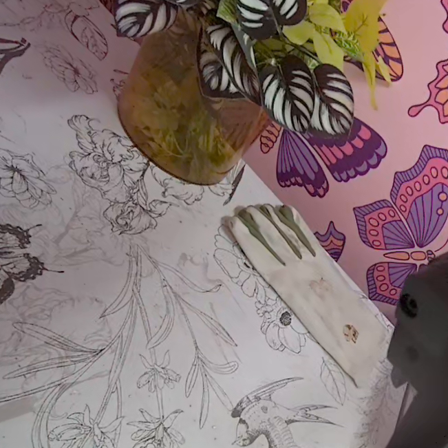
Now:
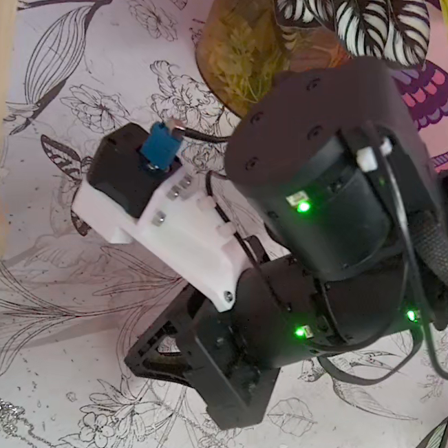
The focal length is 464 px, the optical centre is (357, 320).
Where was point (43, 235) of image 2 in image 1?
out of view
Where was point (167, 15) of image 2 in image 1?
[86, 66]
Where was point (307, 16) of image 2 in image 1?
[233, 89]
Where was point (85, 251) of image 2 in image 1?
out of view
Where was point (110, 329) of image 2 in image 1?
[24, 414]
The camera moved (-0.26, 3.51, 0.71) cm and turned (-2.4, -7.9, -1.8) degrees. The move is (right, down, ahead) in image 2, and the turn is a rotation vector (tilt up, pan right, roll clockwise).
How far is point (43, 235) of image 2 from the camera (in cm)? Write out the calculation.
Same point in image 1: out of view, so can't triangulate
Depth by eye ≈ 35.0 cm
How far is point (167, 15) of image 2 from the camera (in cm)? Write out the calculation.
Same point in image 1: (86, 66)
Lens distortion: small, but non-square pixels can throw off triangulation
Depth by eye ≈ 55.0 cm
